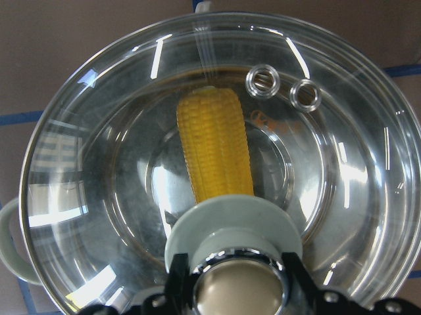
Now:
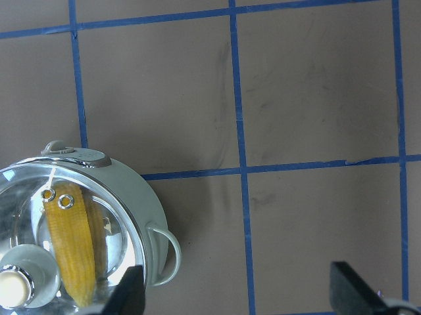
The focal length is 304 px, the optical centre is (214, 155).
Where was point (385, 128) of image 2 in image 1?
out of view
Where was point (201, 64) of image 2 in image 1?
out of view
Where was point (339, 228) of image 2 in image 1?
out of view
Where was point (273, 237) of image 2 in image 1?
out of view
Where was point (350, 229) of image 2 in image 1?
out of view
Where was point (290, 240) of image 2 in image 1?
out of view
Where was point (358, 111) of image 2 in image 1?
out of view
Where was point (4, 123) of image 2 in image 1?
out of view
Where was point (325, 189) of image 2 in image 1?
out of view
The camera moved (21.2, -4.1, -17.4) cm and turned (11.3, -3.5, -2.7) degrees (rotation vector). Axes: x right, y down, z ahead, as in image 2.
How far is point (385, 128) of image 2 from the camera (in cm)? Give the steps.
Match in image 1: out of view, so can't triangulate
Estimated depth ~ 44.7 cm
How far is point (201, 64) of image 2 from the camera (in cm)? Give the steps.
Match in image 1: out of view, so can't triangulate
Estimated depth ~ 45.3 cm
